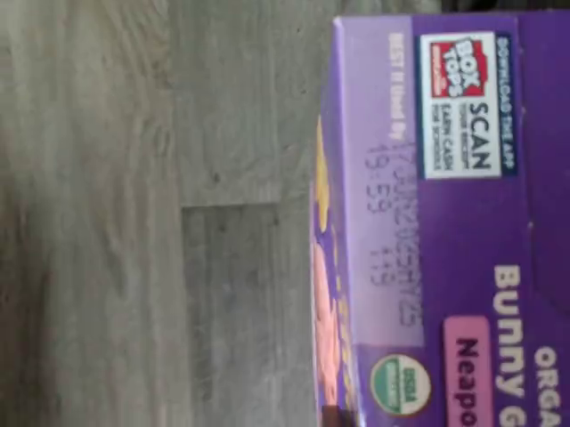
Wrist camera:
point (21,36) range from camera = 44.6 centimeters
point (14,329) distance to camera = 44.9 centimeters
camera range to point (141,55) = 44.9 centimeters
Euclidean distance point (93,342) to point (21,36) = 26.1 centimeters
